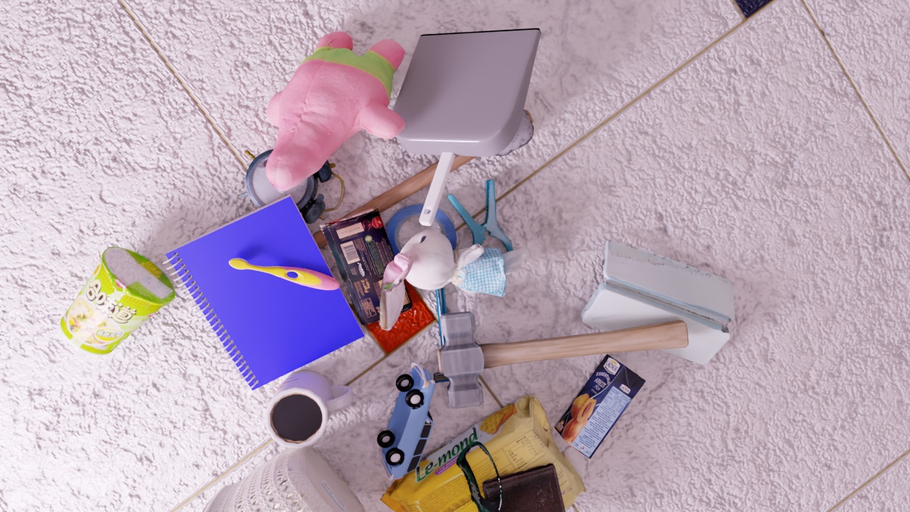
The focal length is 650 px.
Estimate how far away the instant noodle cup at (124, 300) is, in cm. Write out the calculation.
Edges: (148, 259), (89, 352)
Physical span across the view ≈ 13.5 cm
Span in the image = √((148 - 89)² + (352 - 259)²) = 110 px
Depth = focal length × physical span / span in the image = 650 × 13.5 / 110 = 79.8 cm
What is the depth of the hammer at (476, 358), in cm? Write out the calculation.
Edges: (443, 345), (687, 345)
Physical span across the view ≈ 31.6 cm
Span in the image = 687 - 443 = 244 px
Depth = focal length × physical span / span in the image = 650 × 31.6 / 244 = 84.2 cm
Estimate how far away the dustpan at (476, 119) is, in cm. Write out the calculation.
Edges: (429, 34), (429, 226)
Physical span across the view ≈ 22.8 cm
Span in the image = 226 - 34 = 192 px
Depth = focal length × physical span / span in the image = 650 × 22.8 / 192 = 77.2 cm
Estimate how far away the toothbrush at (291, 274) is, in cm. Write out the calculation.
Edges: (231, 258), (339, 285)
Physical span across the view ≈ 13.7 cm
Span in the image = √((339 - 231)² + (285 - 258)²) = 111 px
Depth = focal length × physical span / span in the image = 650 × 13.7 / 111 = 80.2 cm
